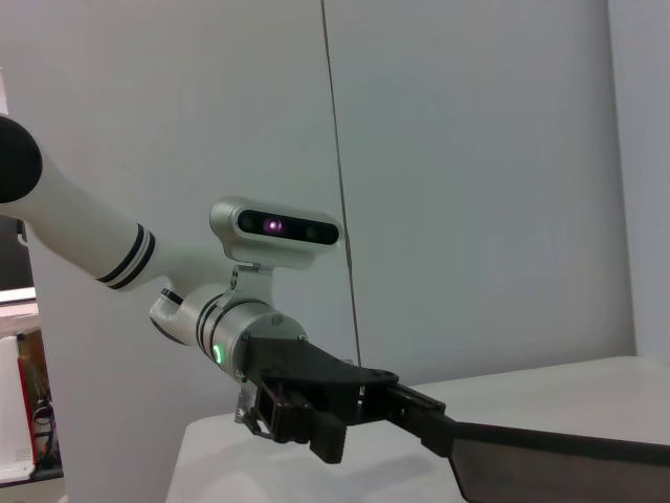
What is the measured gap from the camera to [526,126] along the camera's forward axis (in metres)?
0.81

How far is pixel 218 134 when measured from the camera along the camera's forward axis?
30.32 inches

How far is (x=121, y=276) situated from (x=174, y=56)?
374 millimetres

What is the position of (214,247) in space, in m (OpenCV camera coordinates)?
(-0.158, -0.007, 0.784)

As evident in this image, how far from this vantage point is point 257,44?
2.515 ft

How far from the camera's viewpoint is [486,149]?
811 mm

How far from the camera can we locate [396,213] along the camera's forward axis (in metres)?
0.81

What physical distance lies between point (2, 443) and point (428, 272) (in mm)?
1340

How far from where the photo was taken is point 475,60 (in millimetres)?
799

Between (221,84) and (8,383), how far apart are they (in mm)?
1216

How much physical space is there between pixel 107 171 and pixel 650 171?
646mm

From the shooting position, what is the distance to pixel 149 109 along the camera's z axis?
758mm

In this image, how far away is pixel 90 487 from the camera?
0.78 m

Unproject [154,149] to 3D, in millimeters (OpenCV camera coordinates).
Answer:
(-225, -124, 763)

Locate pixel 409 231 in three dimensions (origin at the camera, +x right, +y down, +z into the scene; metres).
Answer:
(0.087, -0.028, 0.809)

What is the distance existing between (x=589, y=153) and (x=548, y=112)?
0.08m

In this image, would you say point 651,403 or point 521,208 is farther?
point 521,208

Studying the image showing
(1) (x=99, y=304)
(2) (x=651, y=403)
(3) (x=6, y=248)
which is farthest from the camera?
(3) (x=6, y=248)

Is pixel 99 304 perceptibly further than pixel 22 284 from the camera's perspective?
No

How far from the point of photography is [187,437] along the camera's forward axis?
692 mm

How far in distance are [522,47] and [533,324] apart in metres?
0.35

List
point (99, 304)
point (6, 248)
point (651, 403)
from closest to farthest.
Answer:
point (651, 403)
point (99, 304)
point (6, 248)
